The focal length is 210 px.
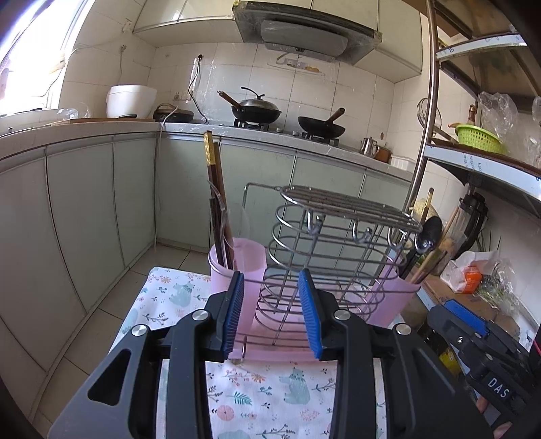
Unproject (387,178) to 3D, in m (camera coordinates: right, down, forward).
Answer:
(0.654, -0.248, 1.018)

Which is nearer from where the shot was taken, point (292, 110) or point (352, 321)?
point (352, 321)

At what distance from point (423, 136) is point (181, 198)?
3.857 feet

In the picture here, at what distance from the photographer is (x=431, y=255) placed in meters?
0.218

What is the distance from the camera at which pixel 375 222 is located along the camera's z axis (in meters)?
0.163

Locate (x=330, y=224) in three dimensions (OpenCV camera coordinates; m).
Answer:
(0.336, 0.007, 1.141)

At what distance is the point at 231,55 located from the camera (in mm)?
1194

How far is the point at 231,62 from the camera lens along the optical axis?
4.013 feet

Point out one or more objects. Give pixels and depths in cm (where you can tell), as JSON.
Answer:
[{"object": "wire utensil rack", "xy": [338, 243]}, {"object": "rice cooker", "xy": [129, 99], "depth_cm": 80.1}, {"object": "green basket", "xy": [480, 137]}]

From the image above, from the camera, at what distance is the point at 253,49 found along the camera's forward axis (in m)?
1.176

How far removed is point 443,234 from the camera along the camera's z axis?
0.212 meters

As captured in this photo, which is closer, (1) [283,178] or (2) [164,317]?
(2) [164,317]

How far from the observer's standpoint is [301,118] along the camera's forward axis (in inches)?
45.54

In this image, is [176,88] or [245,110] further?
[176,88]

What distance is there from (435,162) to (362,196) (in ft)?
1.796

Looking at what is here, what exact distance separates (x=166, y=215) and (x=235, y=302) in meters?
1.204

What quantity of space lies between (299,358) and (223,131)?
0.986 metres

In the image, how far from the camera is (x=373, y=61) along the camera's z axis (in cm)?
101.6
